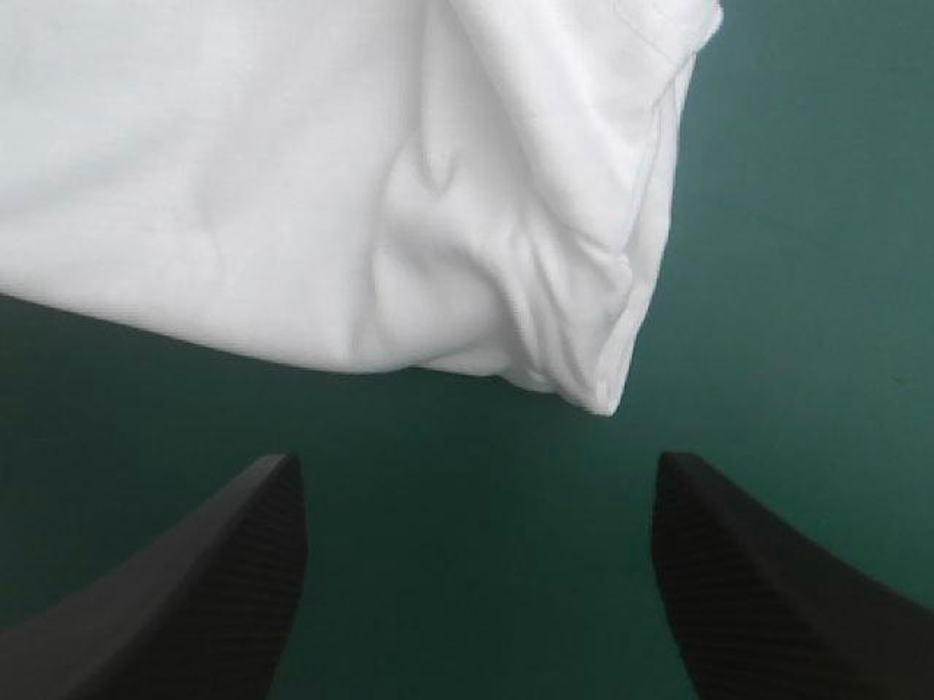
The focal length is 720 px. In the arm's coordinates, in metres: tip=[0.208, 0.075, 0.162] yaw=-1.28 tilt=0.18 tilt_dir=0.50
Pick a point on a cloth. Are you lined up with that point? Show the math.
Cloth: at (352, 185)
Going straight down, the gripper lands at: (481, 374)
Error right in the picture ≈ -0.035 m
Error up in the picture ≈ 0.052 m
Picture right, in the arm's axes = (cos(yaw), sin(yaw)) = (cos(-1.28), sin(-1.28)) = (0.287, -0.958)
Picture up, in the arm's axes = (-sin(yaw), cos(yaw)) = (0.958, 0.287)
Move = error right × picture right + error up × picture up = -0.035 × (0.287, -0.958) + 0.052 × (0.958, 0.287) = (0.040, 0.048) m
New position = tip + move = (0.208, 0.075) + (0.040, 0.048) = (0.248, 0.123) m
Distance to move = √(0.040² + 0.048²) = 0.062 m
Lined up (within 0.02 m)? 0.062 ≥ 0.02, so no
